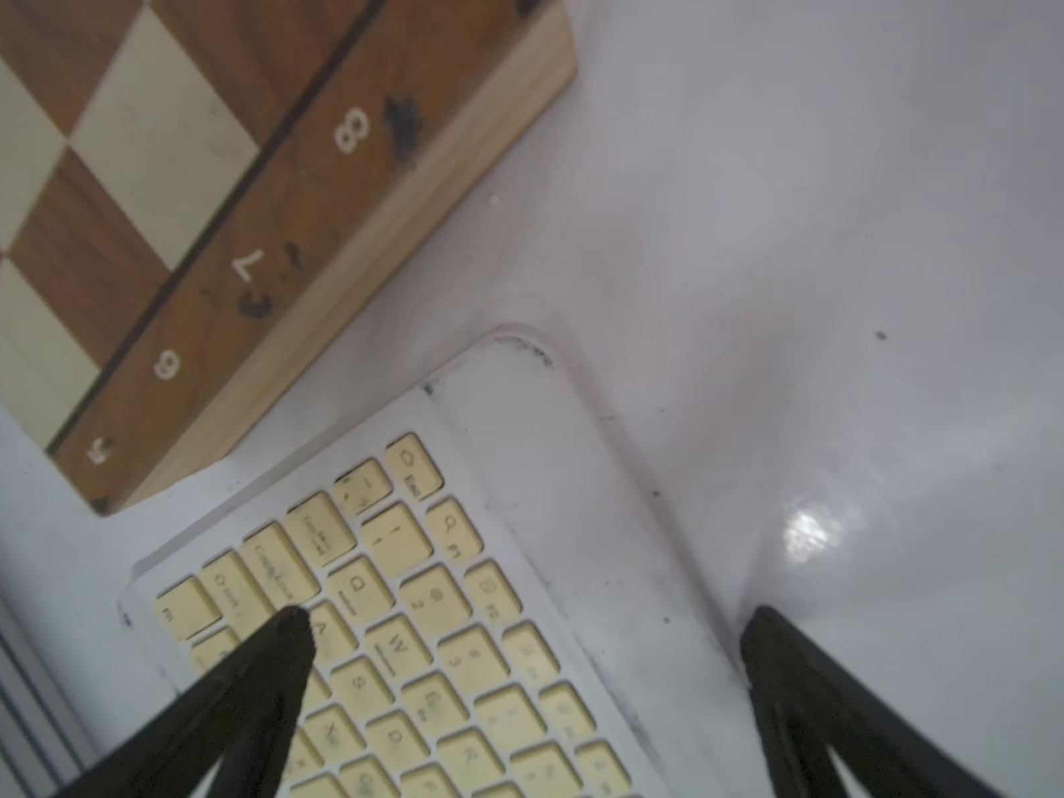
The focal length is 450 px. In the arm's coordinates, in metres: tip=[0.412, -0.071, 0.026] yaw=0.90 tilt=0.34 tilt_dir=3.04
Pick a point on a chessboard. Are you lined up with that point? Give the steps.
Chessboard: pixel (108, 207)
Spot straight below the gripper: (538, 596)
Error right in the picture ≈ -0.070 m
Error up in the picture ≈ 0.080 m
Picture right, in the arm's axes = (cos(yaw), sin(yaw)) = (cos(0.90), sin(0.90)) = (0.622, 0.783)
Picture up, in the arm's axes = (-sin(yaw), cos(yaw)) = (-0.783, 0.622)
Move = error right * picture right + error up * picture up = -0.070 * (0.622, 0.783) + 0.080 * (-0.783, 0.622) = (-0.106, -0.005) m
Goal = tip + move = (0.412, -0.071) + (-0.106, -0.005) = (0.306, -0.076) m
Length of the move = sqrt((-0.106)^2 + (-0.005)^2) = 0.106 m
Lined up (within 0.02 m)? 0.106 >= 0.02, so no
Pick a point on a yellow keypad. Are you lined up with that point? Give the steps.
Yellow keypad: pixel (440, 621)
Spot straight below the gripper: (538, 596)
Error right in the picture ≈ -0.025 m
Error up in the picture ≈ -0.011 m
Picture right, in the arm's axes = (cos(yaw), sin(yaw)) = (cos(0.90), sin(0.90)) = (0.622, 0.783)
Picture up, in the arm's axes = (-sin(yaw), cos(yaw)) = (-0.783, 0.622)
Move = error right * picture right + error up * picture up = -0.025 * (0.622, 0.783) + (-0.011) * (-0.783, 0.622) = (-0.007, -0.026) m
Goal = tip + move = (0.412, -0.071) + (-0.007, -0.026) = (0.405, -0.097) m
Length of the move = sqrt((-0.007)^2 + (-0.026)^2) = 0.027 m
Lined up (within 0.02 m)? 0.027 >= 0.02, so no
